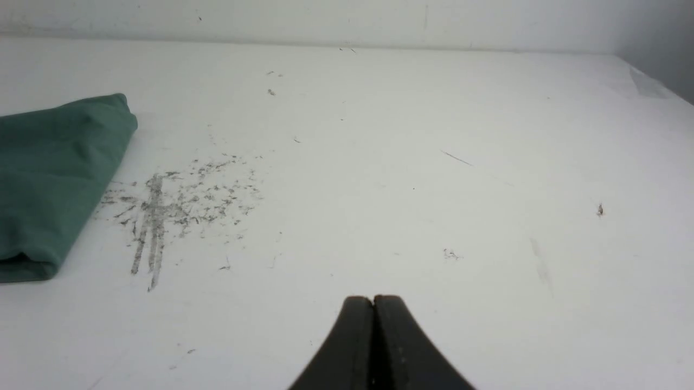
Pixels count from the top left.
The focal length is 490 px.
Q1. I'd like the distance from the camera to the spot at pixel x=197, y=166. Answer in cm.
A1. Estimated at 43.8 cm.

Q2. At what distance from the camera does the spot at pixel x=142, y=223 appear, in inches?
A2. Close to 14.6 in.

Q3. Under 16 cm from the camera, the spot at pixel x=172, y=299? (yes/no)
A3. no

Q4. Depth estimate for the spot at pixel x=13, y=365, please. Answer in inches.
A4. 10.3 in from the camera.

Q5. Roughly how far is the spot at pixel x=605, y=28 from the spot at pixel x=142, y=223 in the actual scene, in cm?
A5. That's roughly 68.0 cm.

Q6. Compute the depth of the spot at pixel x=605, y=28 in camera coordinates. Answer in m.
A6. About 0.716 m.

